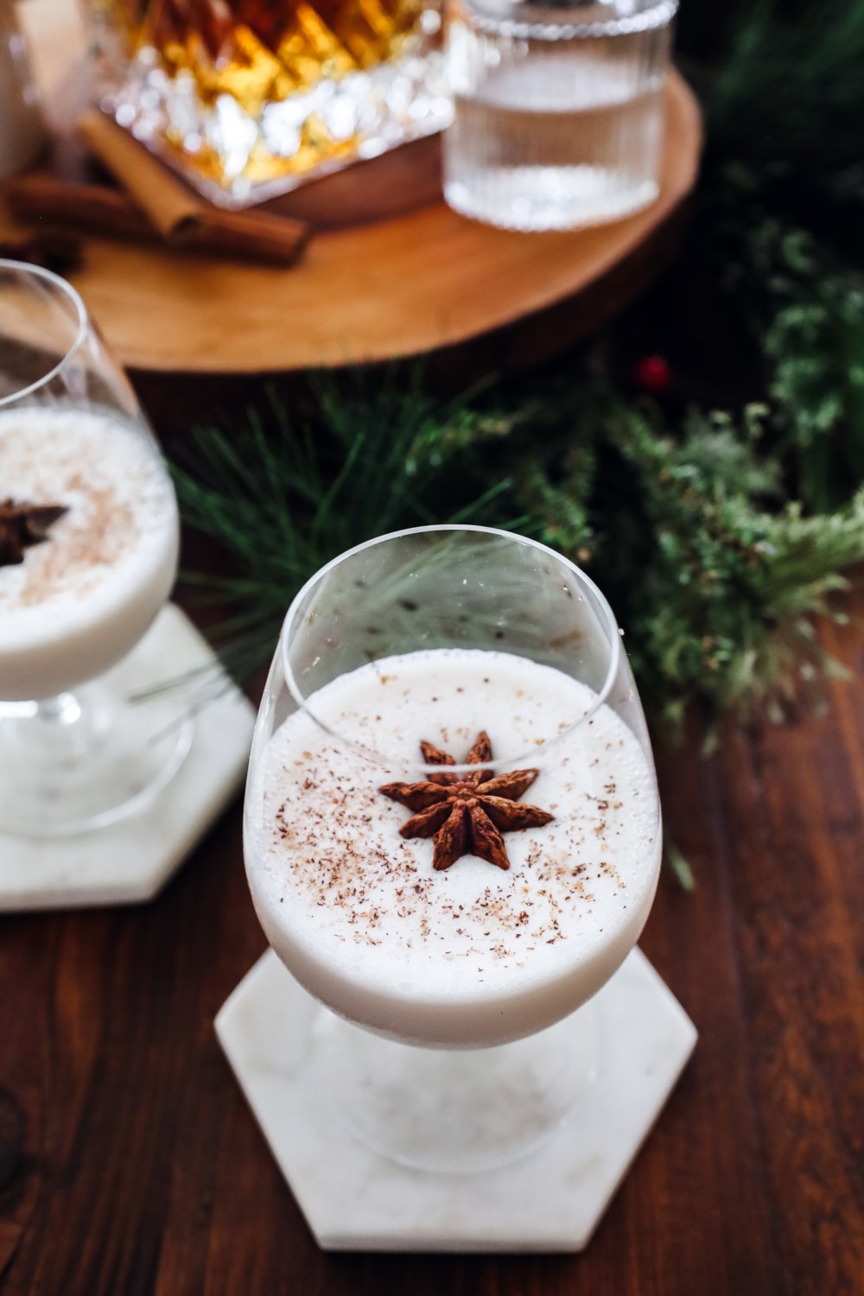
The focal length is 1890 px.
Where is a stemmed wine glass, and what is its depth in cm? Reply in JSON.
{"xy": [452, 837], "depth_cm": 35.3}
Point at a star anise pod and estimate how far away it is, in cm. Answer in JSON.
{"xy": [466, 806], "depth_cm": 34.8}
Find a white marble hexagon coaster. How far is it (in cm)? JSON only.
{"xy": [433, 1199], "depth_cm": 40.2}
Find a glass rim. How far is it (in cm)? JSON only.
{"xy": [428, 530], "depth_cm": 37.6}
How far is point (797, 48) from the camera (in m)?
0.671
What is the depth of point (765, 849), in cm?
47.7
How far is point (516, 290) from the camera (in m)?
0.545
